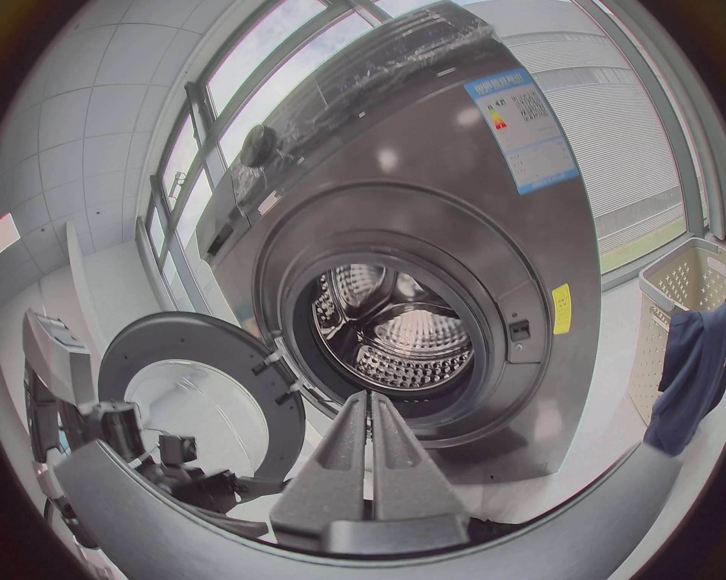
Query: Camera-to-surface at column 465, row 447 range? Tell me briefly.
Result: Approximately 26.7 centimetres.
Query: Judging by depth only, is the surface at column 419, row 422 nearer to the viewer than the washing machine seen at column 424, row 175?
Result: No.
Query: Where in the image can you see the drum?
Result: column 400, row 332
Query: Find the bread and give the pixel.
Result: I can't spot any bread.
